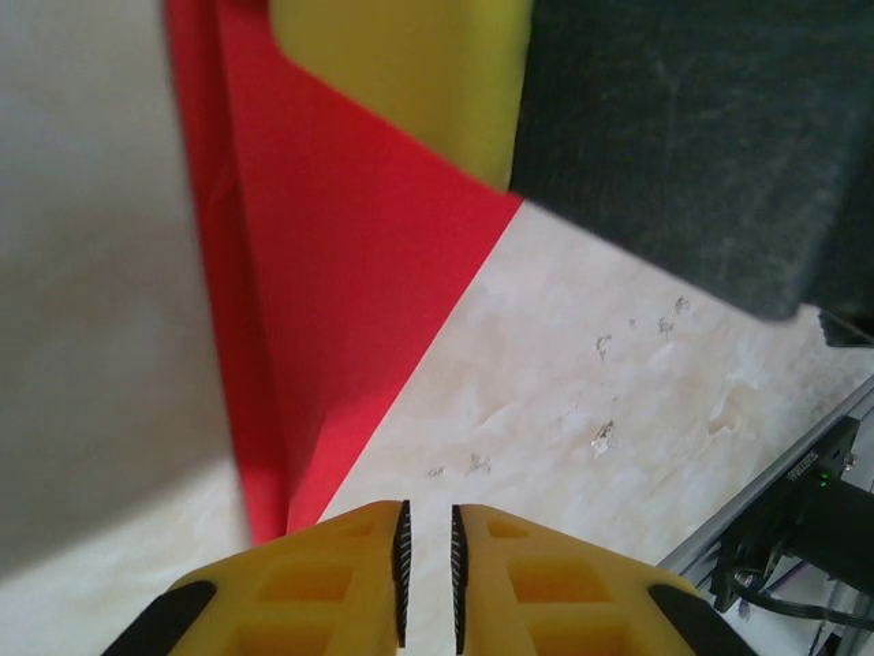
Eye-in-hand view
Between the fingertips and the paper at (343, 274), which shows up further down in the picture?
the fingertips
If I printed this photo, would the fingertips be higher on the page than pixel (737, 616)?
yes
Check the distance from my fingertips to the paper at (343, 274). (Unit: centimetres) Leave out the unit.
5.0
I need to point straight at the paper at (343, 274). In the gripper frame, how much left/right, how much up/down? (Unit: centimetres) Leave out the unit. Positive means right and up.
(-1.7, 3.6)
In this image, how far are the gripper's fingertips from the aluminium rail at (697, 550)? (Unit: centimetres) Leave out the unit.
27.1
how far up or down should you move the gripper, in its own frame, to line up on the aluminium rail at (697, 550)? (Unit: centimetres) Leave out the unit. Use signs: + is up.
-17.0
